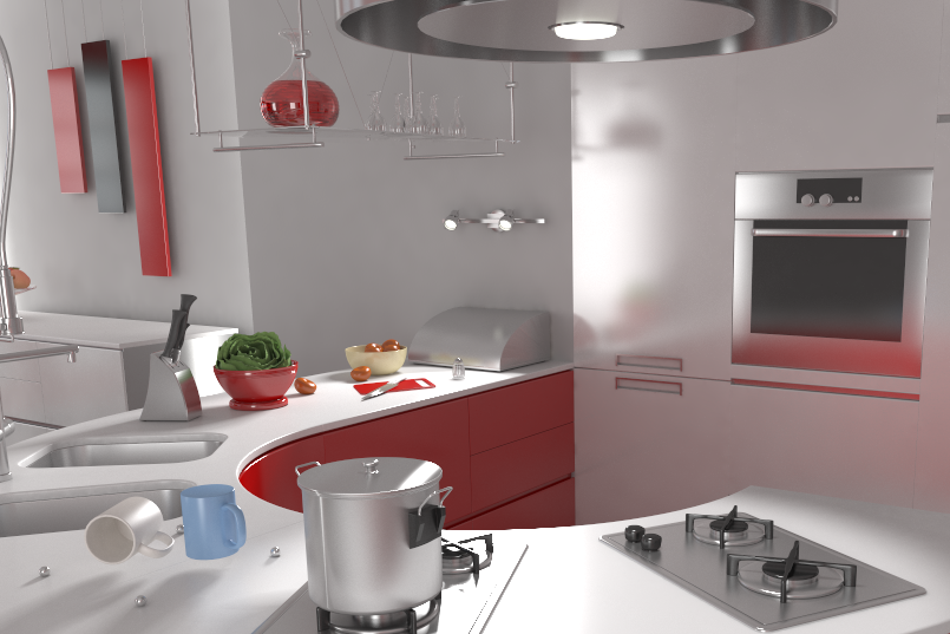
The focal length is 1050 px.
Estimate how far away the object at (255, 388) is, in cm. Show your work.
Endpoints: (213, 370), (297, 366)
Real size ~ 23.8 cm
Apparent size = sqrt((297 - 213)**2 + (370 - 366)**2) = 84 px
Depth = focal length * real size / apparent size = 1050 * 23.8 / 84 = 297.5 cm
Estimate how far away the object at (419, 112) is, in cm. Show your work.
Endpoints: (418, 91), (421, 134)
Real size ~ 13.3 cm
Apparent size = sqrt((421 - 418)**2 + (134 - 91)**2) = 43 px
Depth = focal length * real size / apparent size = 1050 * 13.3 / 43 = 324.8 cm
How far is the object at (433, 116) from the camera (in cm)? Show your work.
Endpoints: (433, 94), (439, 135)
Real size ~ 13.1 cm
Apparent size = sqrt((439 - 433)**2 + (135 - 94)**2) = 41 px
Depth = focal length * real size / apparent size = 1050 * 13.1 / 41 = 335.5 cm
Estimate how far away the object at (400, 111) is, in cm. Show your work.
Endpoints: (409, 94), (397, 133)
Real size ~ 13.0 cm
Apparent size = sqrt((409 - 397)**2 + (133 - 94)**2) = 41 px
Depth = focal length * real size / apparent size = 1050 * 13.0 / 41 = 332.9 cm
